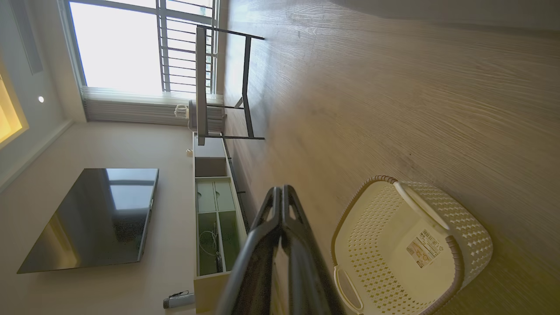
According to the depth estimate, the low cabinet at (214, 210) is 1.73 m from the camera.
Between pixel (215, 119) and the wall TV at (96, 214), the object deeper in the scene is pixel (215, 119).
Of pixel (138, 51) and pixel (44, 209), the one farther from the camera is pixel (138, 51).
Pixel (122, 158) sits 2.71 m from the camera.
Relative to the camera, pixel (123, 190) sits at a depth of 2.12 m.
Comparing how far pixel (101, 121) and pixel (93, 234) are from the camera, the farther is pixel (101, 121).
